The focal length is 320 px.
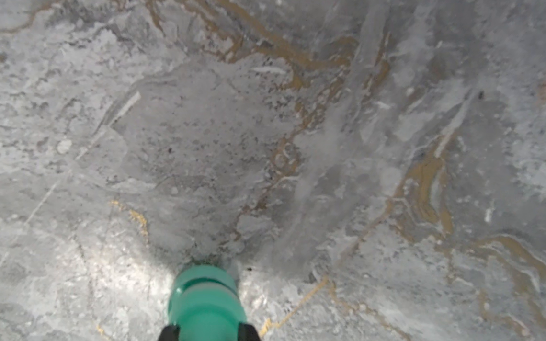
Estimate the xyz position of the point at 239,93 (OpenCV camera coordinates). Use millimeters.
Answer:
(-12, -24, 105)

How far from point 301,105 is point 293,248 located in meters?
0.05

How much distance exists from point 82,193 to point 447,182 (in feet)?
0.42

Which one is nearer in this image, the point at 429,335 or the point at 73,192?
the point at 73,192

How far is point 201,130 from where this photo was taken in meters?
0.10

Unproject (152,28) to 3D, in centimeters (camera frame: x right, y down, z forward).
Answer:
(-3.8, -4.1, 9.5)

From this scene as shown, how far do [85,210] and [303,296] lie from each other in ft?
0.28

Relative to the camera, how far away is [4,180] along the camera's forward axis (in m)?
0.10

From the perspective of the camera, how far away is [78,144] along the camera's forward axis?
0.10 metres

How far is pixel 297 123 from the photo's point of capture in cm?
11.1

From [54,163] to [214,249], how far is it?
0.06 m

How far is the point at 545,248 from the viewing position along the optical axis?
0.14m

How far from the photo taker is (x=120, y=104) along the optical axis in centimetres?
9.8

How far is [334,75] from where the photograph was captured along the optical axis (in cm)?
11.0

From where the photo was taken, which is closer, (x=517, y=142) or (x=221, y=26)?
(x=221, y=26)

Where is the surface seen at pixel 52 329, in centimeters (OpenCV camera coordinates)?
(-8.3, 5.6, 11.0)

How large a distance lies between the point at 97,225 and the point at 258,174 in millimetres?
59

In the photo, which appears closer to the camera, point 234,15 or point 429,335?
point 234,15

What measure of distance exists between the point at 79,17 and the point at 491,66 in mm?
133

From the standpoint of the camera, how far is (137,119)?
3.92 inches

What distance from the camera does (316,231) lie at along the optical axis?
0.398 ft
